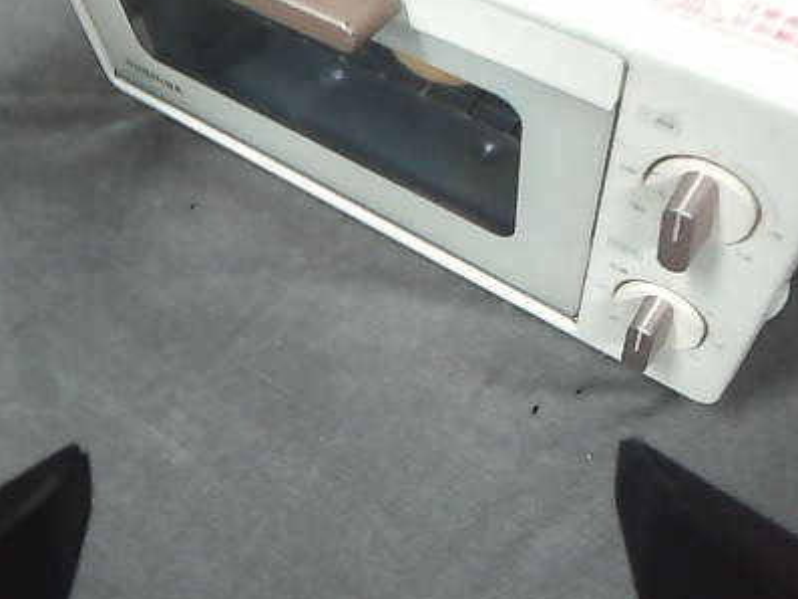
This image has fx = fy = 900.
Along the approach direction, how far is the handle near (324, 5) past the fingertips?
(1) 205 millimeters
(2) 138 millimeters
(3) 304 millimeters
(1) 205 millimeters
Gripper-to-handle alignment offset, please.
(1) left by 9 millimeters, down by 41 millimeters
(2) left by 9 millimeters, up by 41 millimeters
(2) left by 9 millimeters, up by 41 millimeters
